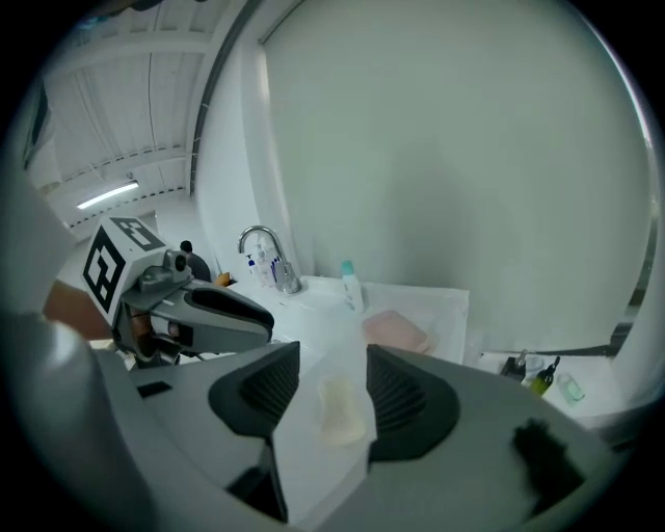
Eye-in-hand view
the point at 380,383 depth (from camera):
7.6 centimetres
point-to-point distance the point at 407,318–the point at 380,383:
24.8 centimetres
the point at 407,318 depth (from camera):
28.9 centimetres
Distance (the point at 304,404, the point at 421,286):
48.2 centimetres
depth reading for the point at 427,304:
28.2 centimetres
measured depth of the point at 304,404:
16.5 centimetres
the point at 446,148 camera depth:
30.7 centimetres
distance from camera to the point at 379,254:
55.1 centimetres
